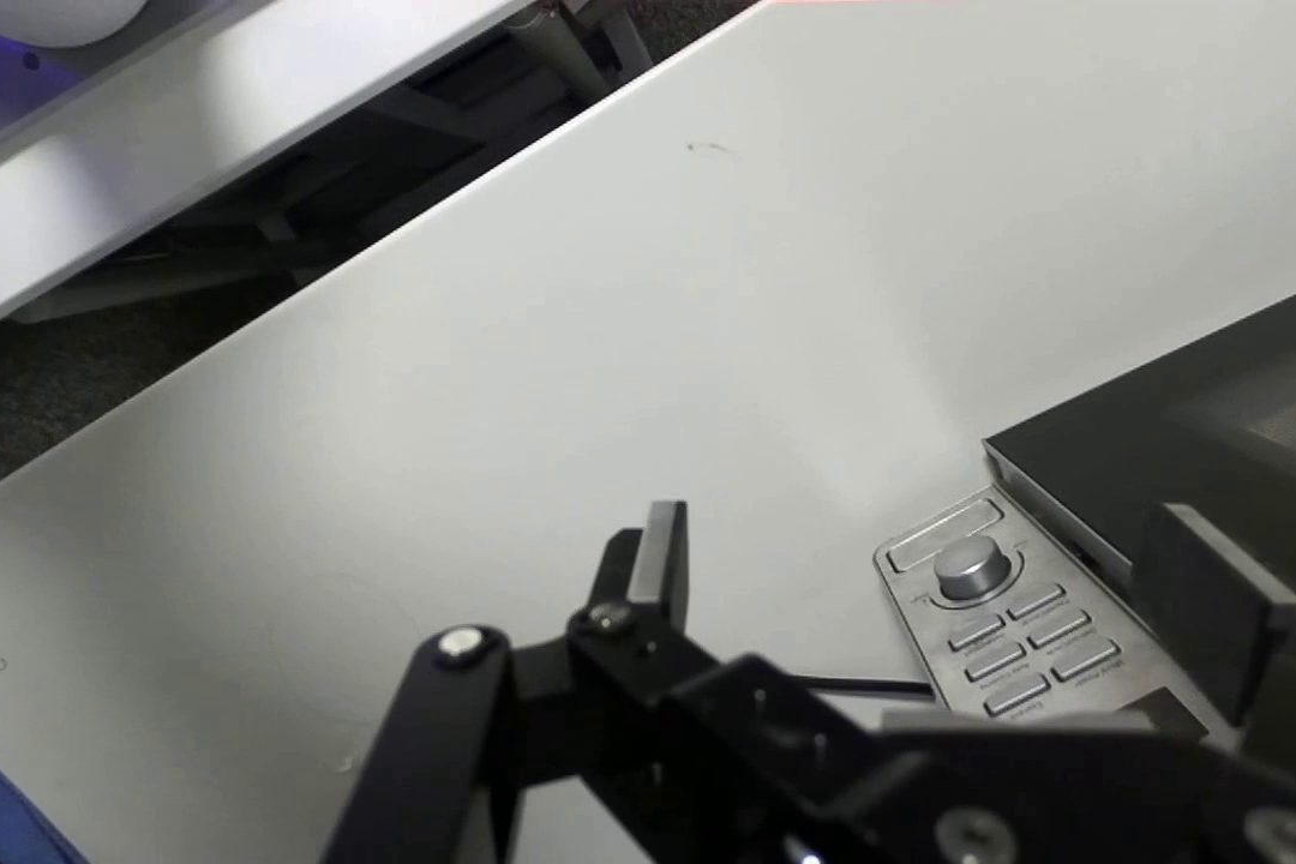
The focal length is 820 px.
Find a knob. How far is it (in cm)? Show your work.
Location: (972, 568)
Endpoints: (938, 586), (1000, 549)
Size in the image = √((1000 − 938)² + (586 − 549)²) = 72 px
Actual size ≈ 3.1 cm
Distance from the camera = focal length × actual size ÷ size in the image = 820 × 3.1 ÷ 72 = 35.3 cm
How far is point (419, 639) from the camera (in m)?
0.460
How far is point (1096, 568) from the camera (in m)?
0.330
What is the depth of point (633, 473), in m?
0.441
